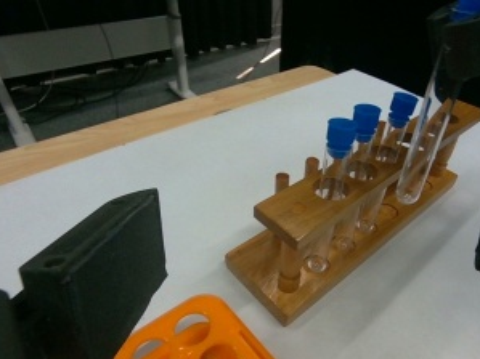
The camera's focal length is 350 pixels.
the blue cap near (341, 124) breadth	1.4 cm
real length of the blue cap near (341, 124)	2.3 cm
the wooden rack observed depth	19.1 cm
